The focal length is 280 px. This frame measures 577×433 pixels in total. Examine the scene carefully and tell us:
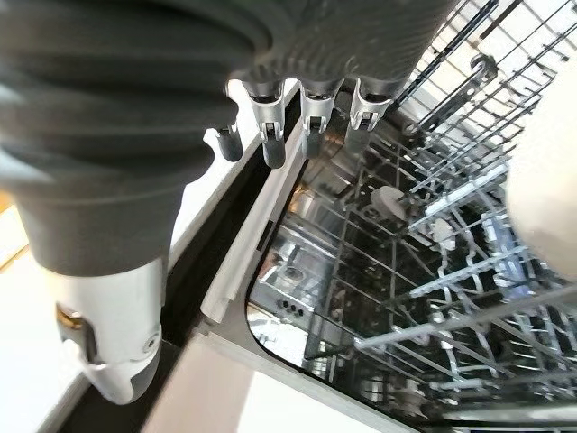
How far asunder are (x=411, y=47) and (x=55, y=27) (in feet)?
0.25

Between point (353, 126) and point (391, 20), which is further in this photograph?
point (353, 126)

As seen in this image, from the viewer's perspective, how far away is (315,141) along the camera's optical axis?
18.4cm

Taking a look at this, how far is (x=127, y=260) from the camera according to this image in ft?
0.20

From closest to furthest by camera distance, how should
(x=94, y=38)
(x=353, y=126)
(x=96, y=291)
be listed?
(x=94, y=38) → (x=96, y=291) → (x=353, y=126)

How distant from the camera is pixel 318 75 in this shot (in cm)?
8.2

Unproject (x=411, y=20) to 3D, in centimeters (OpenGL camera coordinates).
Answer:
(3.1, 4.8, -6.5)

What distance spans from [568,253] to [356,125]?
127 mm

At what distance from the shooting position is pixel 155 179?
55 millimetres

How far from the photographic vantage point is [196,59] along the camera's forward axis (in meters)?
0.05

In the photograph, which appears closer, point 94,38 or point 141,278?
point 94,38

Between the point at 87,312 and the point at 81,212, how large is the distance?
26 mm

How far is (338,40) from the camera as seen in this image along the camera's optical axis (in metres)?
0.07

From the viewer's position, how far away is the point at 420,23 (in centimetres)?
6.6

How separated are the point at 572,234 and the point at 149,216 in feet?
0.61

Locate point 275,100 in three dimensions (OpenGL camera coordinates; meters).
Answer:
(0.000, 0.064, -0.140)

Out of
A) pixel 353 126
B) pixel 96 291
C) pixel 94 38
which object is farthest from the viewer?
pixel 353 126

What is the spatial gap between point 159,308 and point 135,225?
0.03 meters

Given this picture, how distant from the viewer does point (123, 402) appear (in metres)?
0.08

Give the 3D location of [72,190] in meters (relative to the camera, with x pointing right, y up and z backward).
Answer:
(-0.035, 0.007, -0.049)

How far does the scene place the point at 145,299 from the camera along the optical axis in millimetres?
70

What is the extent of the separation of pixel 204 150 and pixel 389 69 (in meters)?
0.06

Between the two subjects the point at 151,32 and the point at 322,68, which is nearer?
the point at 151,32
